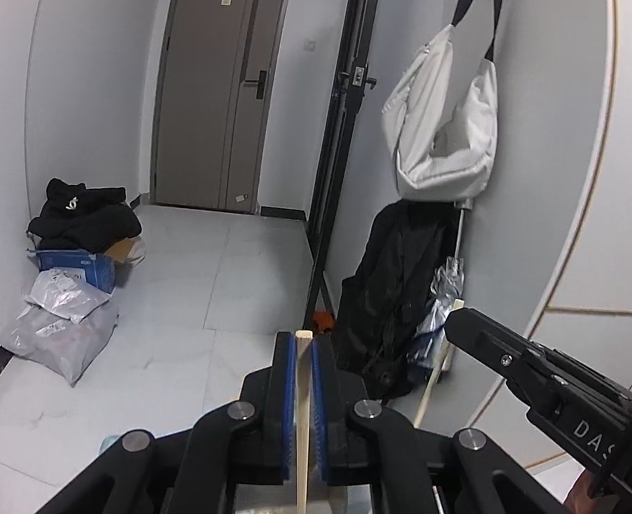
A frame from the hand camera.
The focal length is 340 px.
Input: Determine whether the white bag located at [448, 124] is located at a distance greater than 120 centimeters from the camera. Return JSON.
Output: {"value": false}
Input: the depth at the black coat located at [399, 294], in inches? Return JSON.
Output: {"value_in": 22.2}
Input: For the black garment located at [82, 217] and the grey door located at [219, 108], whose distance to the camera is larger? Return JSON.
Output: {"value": "grey door"}
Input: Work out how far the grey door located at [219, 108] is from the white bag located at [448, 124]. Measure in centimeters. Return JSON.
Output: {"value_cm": 211.5}
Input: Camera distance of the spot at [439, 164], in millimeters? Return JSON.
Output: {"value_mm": 481}
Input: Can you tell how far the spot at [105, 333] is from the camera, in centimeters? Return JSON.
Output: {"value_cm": 104.3}
